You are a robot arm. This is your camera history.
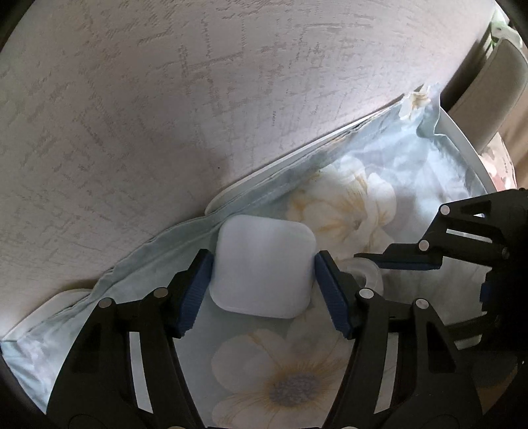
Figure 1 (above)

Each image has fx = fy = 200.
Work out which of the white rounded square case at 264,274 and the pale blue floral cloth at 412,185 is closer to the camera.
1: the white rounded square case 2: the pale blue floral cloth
1
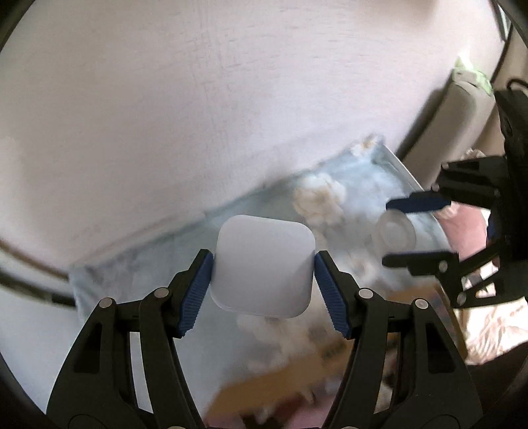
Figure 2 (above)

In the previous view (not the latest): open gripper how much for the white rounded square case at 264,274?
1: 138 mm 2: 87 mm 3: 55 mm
3
